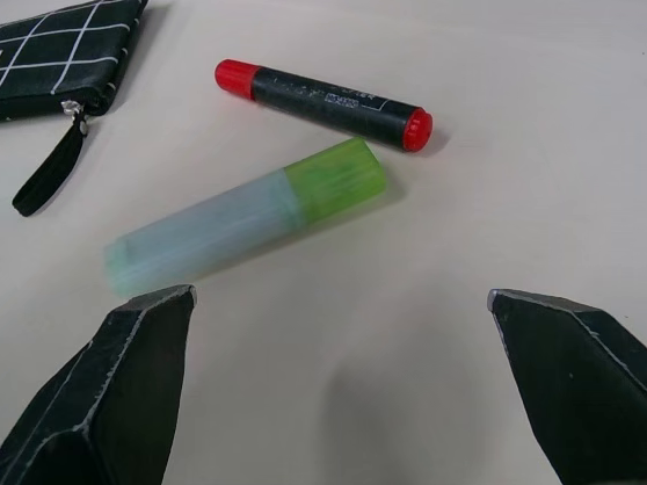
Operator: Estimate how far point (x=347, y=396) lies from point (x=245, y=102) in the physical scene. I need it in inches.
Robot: 6.5
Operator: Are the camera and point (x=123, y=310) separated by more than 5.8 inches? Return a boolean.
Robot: False
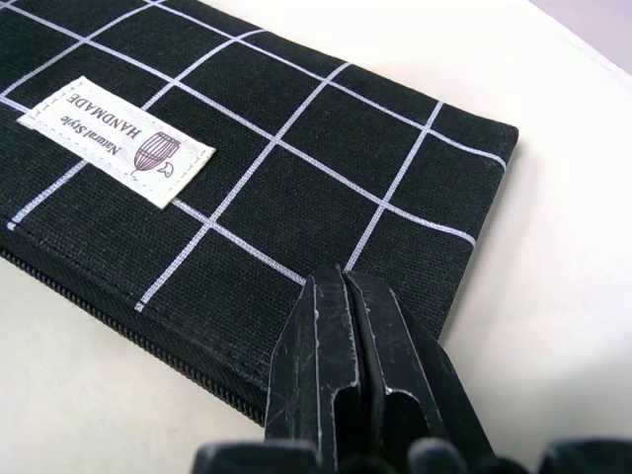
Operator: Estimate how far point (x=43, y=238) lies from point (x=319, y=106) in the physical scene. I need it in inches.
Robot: 3.7
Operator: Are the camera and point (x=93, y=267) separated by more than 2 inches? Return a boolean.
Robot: True
